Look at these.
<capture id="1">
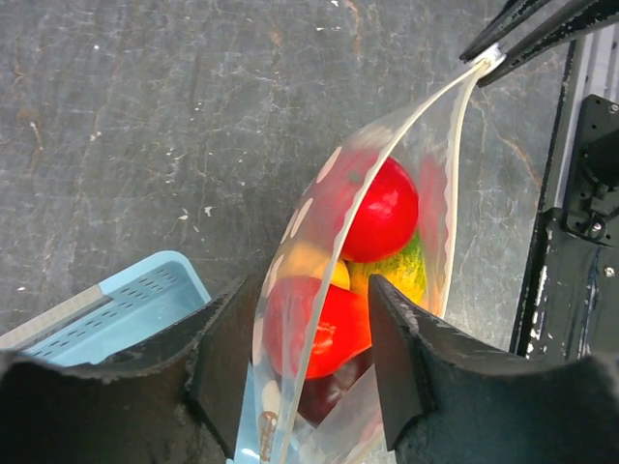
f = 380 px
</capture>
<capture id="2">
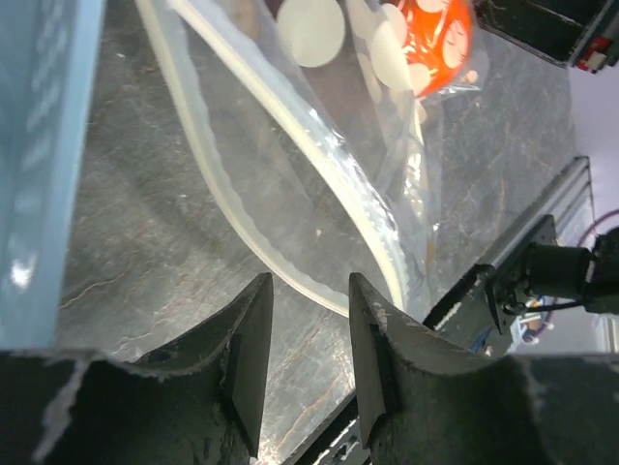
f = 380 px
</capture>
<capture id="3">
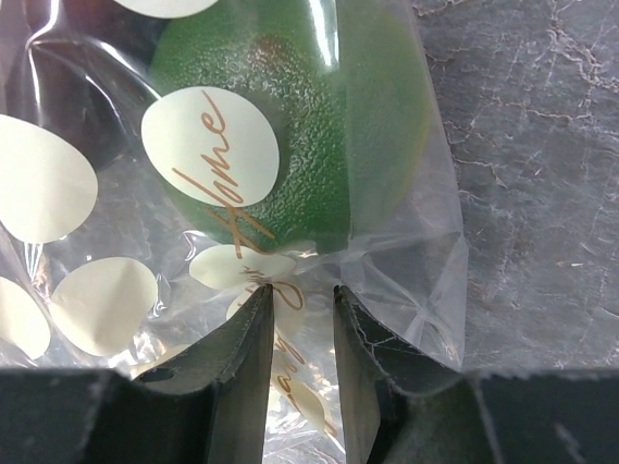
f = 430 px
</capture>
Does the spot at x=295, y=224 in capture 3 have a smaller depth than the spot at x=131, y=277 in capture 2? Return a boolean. true
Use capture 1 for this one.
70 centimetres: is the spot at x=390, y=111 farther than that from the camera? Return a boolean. false
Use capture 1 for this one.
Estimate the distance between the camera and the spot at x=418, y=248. 28.5 centimetres
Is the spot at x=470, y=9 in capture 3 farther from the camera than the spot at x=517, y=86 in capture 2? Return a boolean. false
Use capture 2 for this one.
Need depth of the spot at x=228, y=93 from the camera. 20.7 centimetres
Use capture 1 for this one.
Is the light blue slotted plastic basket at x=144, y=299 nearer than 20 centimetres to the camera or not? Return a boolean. false
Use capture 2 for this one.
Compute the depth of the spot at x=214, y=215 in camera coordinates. 20.7 centimetres
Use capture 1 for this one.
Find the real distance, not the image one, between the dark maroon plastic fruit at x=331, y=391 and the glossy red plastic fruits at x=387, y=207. 12.1 centimetres
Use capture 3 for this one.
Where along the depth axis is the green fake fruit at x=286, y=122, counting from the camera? 9.8 centimetres
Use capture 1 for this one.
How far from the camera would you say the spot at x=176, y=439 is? 6.6 centimetres
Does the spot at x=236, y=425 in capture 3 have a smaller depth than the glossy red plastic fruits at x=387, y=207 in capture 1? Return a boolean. true
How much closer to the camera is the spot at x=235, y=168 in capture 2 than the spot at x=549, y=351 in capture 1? 19.2 centimetres
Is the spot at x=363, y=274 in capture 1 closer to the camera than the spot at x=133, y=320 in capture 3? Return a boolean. false
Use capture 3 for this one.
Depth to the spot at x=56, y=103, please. 10.2 centimetres
